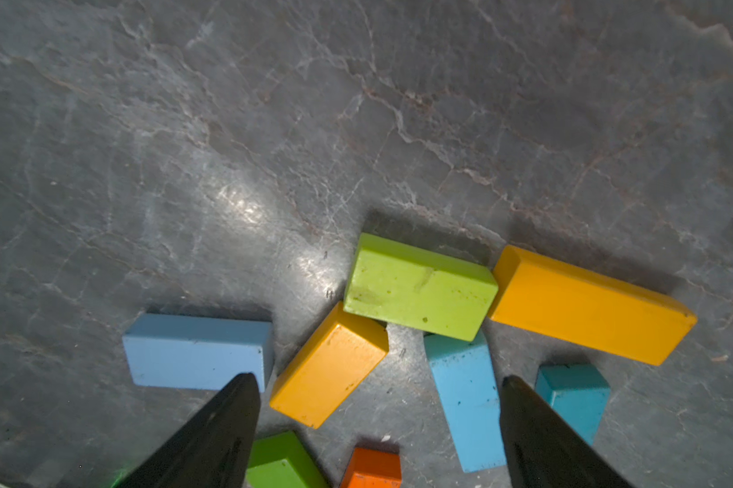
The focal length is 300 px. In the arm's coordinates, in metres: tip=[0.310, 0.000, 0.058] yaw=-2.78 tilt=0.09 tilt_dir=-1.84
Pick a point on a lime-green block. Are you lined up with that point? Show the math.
Lime-green block: pixel (415, 288)
Where the gripper would land: (371, 317)
Gap right in the picture ≈ 0.018 m
Gap up in the picture ≈ 0.013 m
Picture right, in the arm's axes = (cos(yaw), sin(yaw)) = (cos(-2.78), sin(-2.78)) = (-0.935, -0.354)
Picture up, in the arm's axes = (-sin(yaw), cos(yaw)) = (0.354, -0.935)
Move = gap right × picture right + gap up × picture up = 0.018 × (-0.935, -0.354) + 0.013 × (0.354, -0.935) = (-0.012, -0.019) m
Goal = tip + move = (0.310, 0.000) + (-0.012, -0.019) = (0.298, -0.019) m
Distance to move = √((-0.012)² + (-0.019)²) = 0.022 m
Lined up (within 0.02 m)? 0.022 ≥ 0.02, so no
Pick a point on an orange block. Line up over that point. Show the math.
Orange block: pixel (373, 473)
Where the gripper would land: (371, 317)
Gap right in the picture ≈ -0.001 m
Gap up in the picture ≈ -0.107 m
Picture right, in the arm's axes = (cos(yaw), sin(yaw)) = (cos(-2.78), sin(-2.78)) = (-0.935, -0.354)
Picture up, in the arm's axes = (-sin(yaw), cos(yaw)) = (0.354, -0.935)
Move = gap right × picture right + gap up × picture up = -0.001 × (-0.935, -0.354) + (-0.107) × (0.354, -0.935) = (-0.037, 0.100) m
Goal = tip + move = (0.310, 0.000) + (-0.037, 0.100) = (0.273, 0.100) m
Distance to move = √((-0.037)² + 0.100²) = 0.107 m
Lined up already (within 0.02 m)? 0.107 ≥ 0.02, so no
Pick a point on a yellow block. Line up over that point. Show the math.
Yellow block: pixel (560, 301)
Where the gripper would land: (371, 317)
Gap right in the picture ≈ 0.080 m
Gap up in the picture ≈ 0.005 m
Picture right, in the arm's axes = (cos(yaw), sin(yaw)) = (cos(-2.78), sin(-2.78)) = (-0.935, -0.354)
Picture up, in the arm's axes = (-sin(yaw), cos(yaw)) = (0.354, -0.935)
Move = gap right × picture right + gap up × picture up = 0.080 × (-0.935, -0.354) + 0.005 × (0.354, -0.935) = (-0.073, -0.033) m
Goal = tip + move = (0.310, 0.000) + (-0.073, -0.033) = (0.237, -0.033) m
Distance to move = √((-0.073)² + (-0.033)²) = 0.080 m
Lined up already (within 0.02 m)? 0.080 ≥ 0.02, so no
